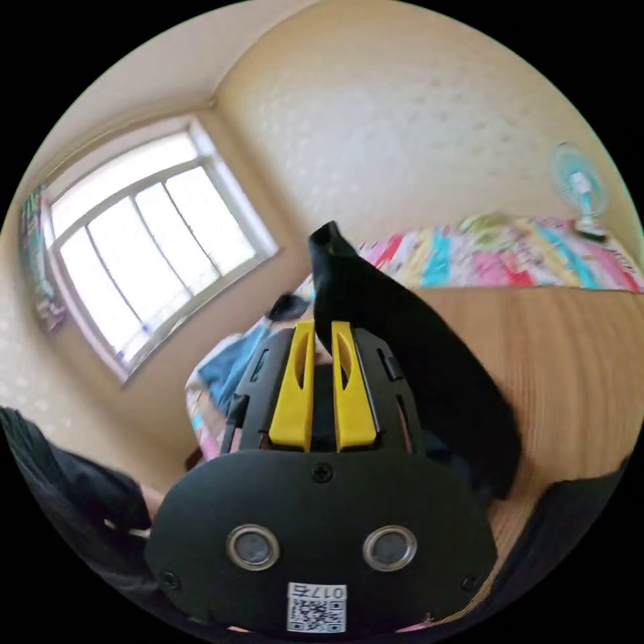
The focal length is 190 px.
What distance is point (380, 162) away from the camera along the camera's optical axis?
94.5 cm

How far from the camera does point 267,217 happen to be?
1651 millimetres

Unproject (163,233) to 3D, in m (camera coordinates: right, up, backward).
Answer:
(-1.353, 0.806, -1.152)

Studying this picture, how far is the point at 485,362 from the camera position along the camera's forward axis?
0.318m

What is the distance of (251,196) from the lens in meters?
1.517

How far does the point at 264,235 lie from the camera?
1.646m

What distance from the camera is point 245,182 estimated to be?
1.448 metres

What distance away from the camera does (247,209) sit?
150.5 centimetres

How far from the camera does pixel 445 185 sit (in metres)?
0.823

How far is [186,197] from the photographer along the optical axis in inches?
48.52
